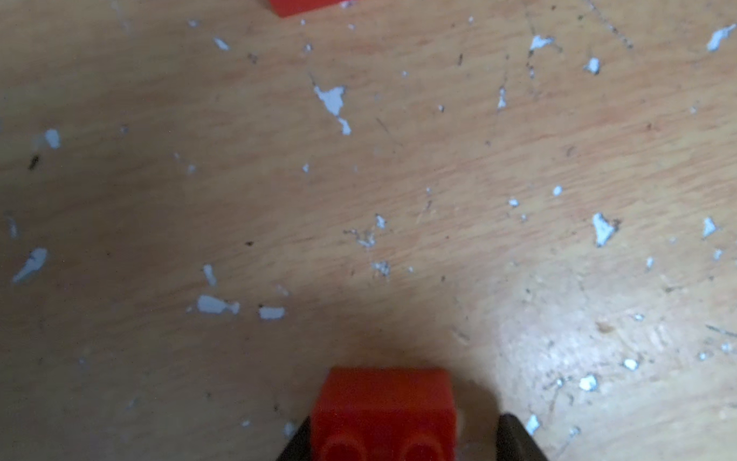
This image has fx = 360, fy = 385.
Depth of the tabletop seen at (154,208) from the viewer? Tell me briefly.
Roughly 9.9 centimetres from the viewpoint.
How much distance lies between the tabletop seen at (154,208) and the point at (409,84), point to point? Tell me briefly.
roughly 7.2 centimetres
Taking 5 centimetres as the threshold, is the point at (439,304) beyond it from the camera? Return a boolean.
true
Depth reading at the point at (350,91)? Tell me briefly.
9.2 centimetres.
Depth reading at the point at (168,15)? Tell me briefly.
Close to 9.5 centimetres.
